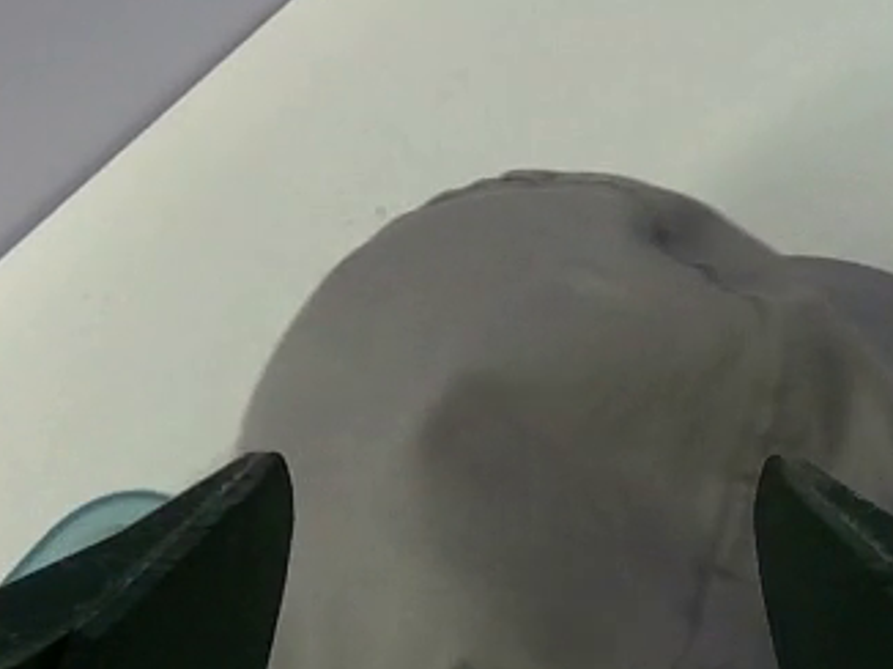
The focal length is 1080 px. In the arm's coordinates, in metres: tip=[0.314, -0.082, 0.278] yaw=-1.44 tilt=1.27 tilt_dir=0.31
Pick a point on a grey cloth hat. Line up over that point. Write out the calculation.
Grey cloth hat: at (524, 407)
Where the gripper would land: (669, 525)
Gap right in the image: about -0.021 m
Gap up in the image: about 0.022 m
Image right, in the arm's axes = (cos(yaw), sin(yaw)) = (cos(-1.44), sin(-1.44)) = (0.130, -0.991)
Image up, in the arm's axes = (-sin(yaw), cos(yaw)) = (0.991, 0.130)
Move = gap right * image right + gap up * image up = -0.021 * (0.130, -0.991) + 0.022 * (0.991, 0.130) = (0.019, 0.024) m
Target = tip + move = (0.314, -0.082) + (0.019, 0.024) = (0.333, -0.058) m
Length of the move = sqrt(0.019^2 + 0.024^2) = 0.031 m
Lined up before moving (within 0.02 m)? 0.031 >= 0.02, so no
